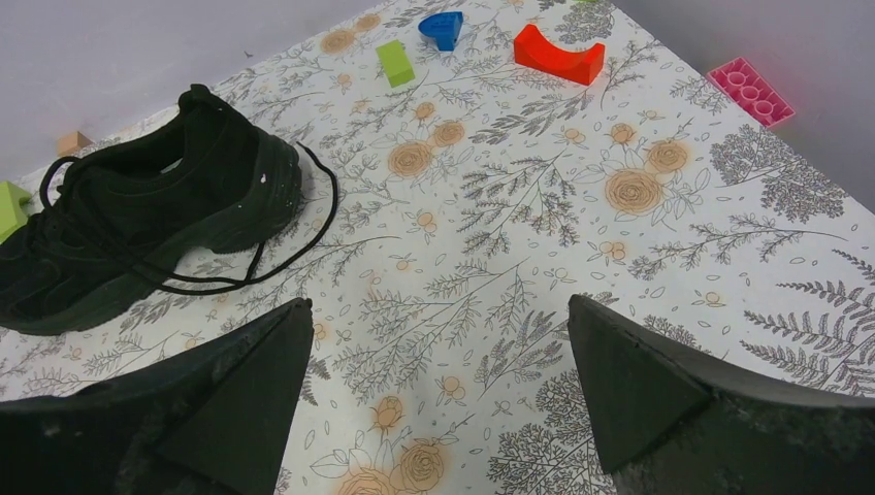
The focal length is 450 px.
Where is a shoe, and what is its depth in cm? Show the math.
Pixel: (190, 188)
Opposite edges: (99, 150), (179, 293)
Span in the image = sqrt((179 - 99)^2 + (293 - 150)^2) = 164 px
Physical span ≈ 12.5 cm
Depth = focal length * physical span / span in the image = 450 * 12.5 / 164 = 34.3 cm
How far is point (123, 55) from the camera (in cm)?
45.4
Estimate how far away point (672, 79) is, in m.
0.37
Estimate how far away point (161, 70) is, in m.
0.48
